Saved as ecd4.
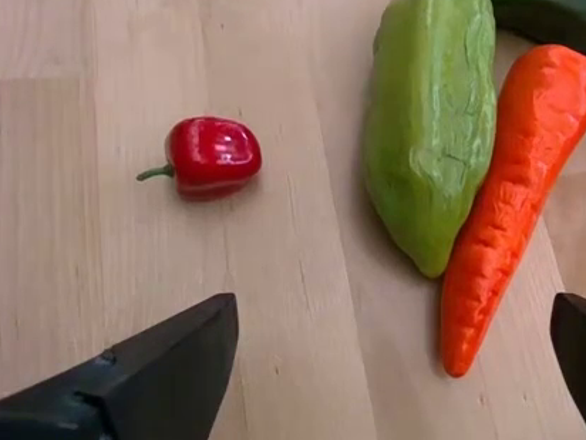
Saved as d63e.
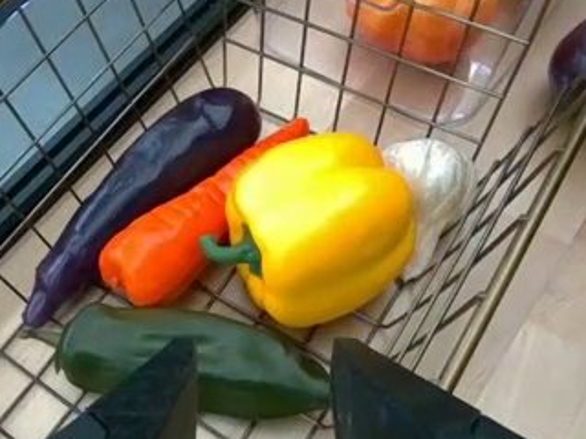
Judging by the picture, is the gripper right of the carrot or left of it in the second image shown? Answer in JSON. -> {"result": "right"}
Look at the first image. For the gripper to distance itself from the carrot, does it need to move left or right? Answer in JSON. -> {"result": "left"}
